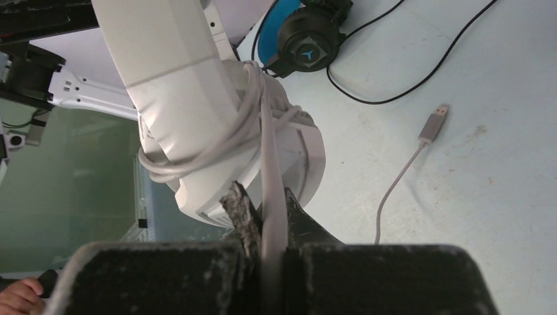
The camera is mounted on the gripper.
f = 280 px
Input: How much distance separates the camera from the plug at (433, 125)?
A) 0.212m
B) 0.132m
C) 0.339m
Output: C
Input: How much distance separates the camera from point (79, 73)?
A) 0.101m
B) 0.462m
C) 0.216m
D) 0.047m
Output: B
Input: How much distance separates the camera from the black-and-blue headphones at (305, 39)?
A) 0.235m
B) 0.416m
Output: B
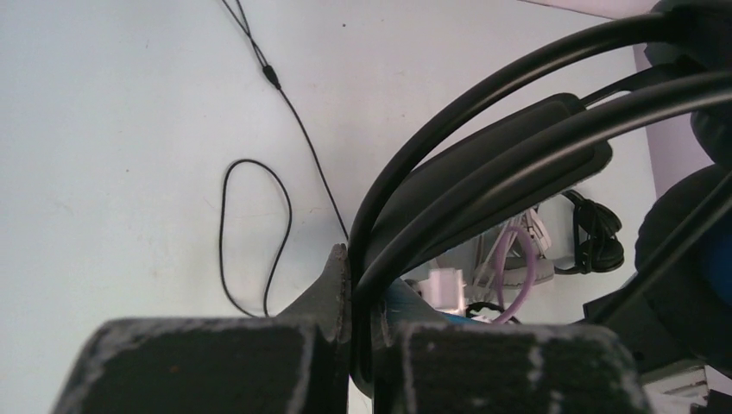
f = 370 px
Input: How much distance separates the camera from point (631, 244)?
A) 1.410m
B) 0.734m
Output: B
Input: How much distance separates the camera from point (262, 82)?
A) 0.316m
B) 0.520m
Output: B
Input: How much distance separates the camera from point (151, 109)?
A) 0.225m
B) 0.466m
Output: B
